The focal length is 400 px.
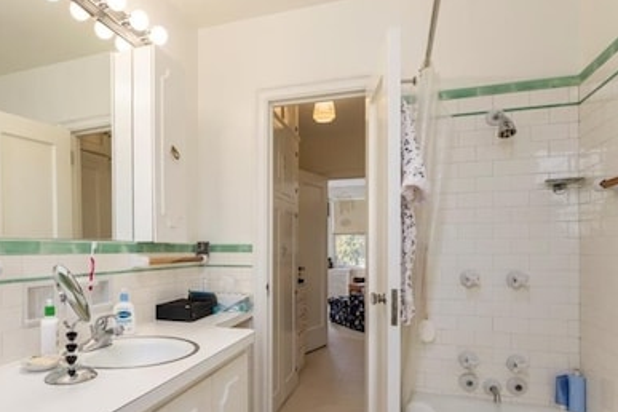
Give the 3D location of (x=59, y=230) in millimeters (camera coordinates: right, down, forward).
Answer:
(-896, 87, 1281)

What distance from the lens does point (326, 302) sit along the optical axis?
4966mm

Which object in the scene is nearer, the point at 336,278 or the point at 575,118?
the point at 575,118

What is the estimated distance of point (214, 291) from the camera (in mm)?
2237

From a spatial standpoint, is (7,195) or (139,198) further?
(139,198)

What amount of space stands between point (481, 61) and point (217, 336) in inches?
71.1

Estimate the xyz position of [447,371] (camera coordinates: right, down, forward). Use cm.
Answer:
(66, 83, 204)

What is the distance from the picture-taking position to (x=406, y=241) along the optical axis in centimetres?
170

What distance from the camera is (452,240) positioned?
213 cm

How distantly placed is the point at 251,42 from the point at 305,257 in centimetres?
241

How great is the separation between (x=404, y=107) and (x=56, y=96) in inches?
55.6

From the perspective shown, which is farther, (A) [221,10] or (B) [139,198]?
(A) [221,10]

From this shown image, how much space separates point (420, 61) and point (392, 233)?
1.05 m

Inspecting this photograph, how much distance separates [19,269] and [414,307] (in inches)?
62.6

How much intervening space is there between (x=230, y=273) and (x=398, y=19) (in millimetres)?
1598

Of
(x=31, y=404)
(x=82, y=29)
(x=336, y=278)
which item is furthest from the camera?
(x=336, y=278)

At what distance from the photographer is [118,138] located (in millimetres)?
1656

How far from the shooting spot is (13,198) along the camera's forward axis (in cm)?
112

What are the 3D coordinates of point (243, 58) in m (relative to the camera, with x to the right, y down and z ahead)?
(-0.41, -0.85, 2.40)

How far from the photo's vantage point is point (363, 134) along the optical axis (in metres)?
4.47

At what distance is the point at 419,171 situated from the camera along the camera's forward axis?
168cm

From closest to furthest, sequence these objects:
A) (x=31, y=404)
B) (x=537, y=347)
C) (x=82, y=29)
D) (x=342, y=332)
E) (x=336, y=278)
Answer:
1. (x=31, y=404)
2. (x=82, y=29)
3. (x=537, y=347)
4. (x=342, y=332)
5. (x=336, y=278)

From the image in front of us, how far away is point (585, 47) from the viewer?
2.12 metres
